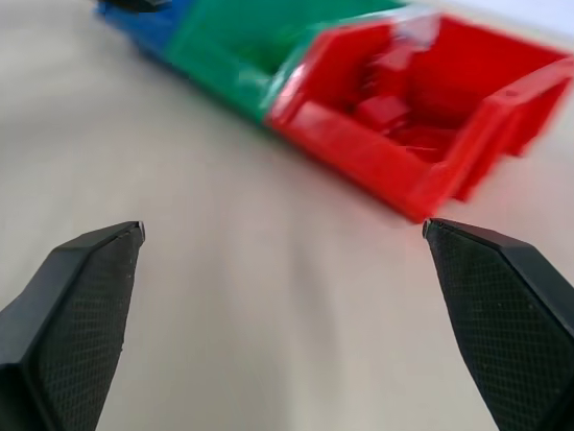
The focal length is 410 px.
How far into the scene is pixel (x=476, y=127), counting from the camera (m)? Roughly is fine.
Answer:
0.22
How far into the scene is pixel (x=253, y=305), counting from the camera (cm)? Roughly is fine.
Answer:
19
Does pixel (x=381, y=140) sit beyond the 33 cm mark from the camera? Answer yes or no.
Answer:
no
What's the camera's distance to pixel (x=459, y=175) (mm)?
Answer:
216
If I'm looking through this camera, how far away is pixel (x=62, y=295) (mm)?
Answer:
62
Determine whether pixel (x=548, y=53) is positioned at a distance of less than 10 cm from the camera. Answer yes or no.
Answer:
no
